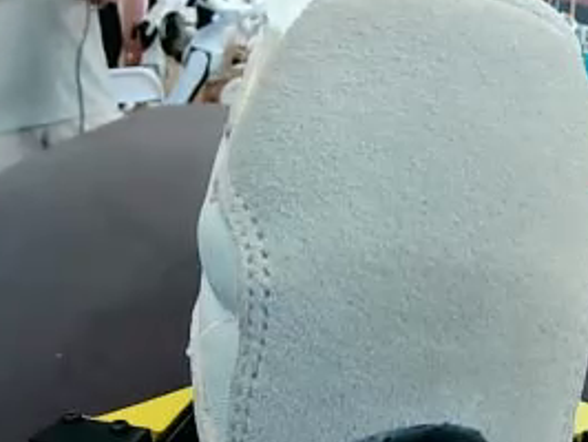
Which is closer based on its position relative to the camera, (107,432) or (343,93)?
(343,93)

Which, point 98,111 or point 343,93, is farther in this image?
point 98,111

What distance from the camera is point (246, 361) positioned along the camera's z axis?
0.184 feet

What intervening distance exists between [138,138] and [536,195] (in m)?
0.589

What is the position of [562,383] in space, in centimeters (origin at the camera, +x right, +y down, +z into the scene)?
(3.6, 2.2, 5.2)

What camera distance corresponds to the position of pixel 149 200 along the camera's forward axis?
0.355 metres

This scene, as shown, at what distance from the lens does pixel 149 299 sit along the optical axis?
0.216 metres

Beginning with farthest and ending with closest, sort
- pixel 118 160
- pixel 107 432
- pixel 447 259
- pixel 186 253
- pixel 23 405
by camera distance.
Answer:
pixel 118 160, pixel 186 253, pixel 23 405, pixel 107 432, pixel 447 259

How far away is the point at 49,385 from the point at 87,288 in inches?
3.01

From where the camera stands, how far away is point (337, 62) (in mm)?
54

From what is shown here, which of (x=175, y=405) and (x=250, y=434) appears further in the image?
(x=175, y=405)

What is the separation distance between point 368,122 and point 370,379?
3.0cm

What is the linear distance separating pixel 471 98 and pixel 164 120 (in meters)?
0.709

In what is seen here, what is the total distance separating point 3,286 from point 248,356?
0.230m

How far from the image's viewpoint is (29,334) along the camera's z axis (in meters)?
0.182

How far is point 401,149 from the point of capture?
0.053m

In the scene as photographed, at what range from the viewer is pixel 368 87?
0.176 ft

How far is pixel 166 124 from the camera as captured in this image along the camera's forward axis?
0.678 metres

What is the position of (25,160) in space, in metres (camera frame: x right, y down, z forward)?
(-0.326, -0.072, 0.491)

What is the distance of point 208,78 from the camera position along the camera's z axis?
3289mm

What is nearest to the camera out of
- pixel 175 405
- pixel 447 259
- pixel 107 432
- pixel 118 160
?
pixel 447 259

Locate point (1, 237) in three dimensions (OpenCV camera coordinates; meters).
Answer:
(-0.210, 0.011, 0.284)
